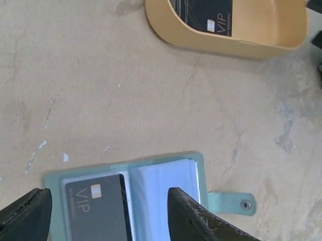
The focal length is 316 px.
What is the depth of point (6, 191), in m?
0.239
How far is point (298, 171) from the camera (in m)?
0.387
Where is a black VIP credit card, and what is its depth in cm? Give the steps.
Location: (99, 231)
Opposite edges: (69, 234), (130, 227)
Size in the image = sqrt((130 - 69)^2 + (234 - 227)^2) = 61 px
Actual size: about 5.3 cm
Distance from the camera = focal length * actual size / size in the image = 316 * 5.3 / 61 = 27.5 cm
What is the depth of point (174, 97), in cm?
31.2
